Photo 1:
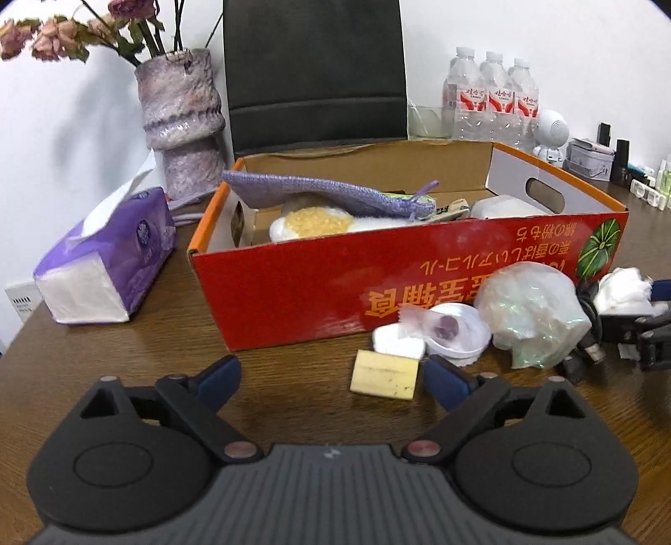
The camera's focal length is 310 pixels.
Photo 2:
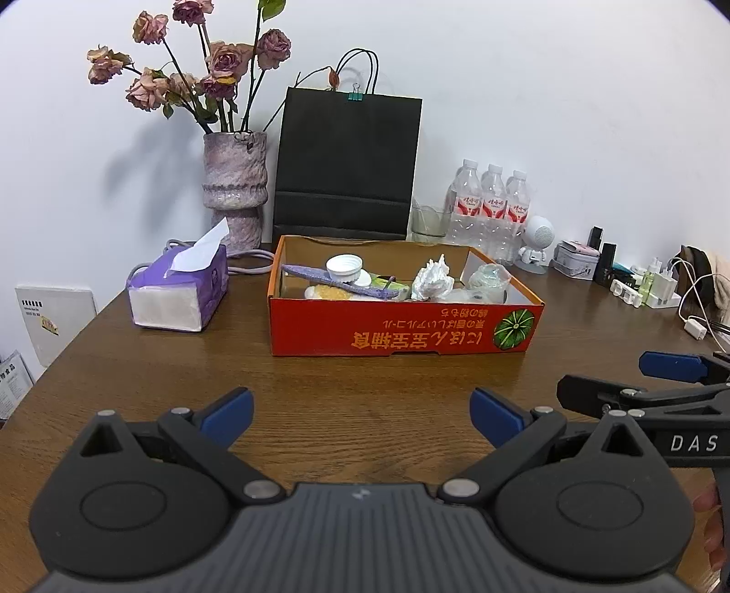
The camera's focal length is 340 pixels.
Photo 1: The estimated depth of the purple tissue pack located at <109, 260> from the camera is 19 centimetres.
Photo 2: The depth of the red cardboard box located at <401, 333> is 37 centimetres.
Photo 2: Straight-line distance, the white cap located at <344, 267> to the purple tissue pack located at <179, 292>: 20 centimetres.
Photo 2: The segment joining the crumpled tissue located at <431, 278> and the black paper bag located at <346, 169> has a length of 30 centimetres.
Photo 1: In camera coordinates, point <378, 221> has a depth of 20 centimetres.
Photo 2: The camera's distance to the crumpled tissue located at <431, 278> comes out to 43 centimetres.
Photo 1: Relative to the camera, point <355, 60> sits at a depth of 36 centimetres.
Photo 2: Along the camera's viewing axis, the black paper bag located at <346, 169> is 59 centimetres out.
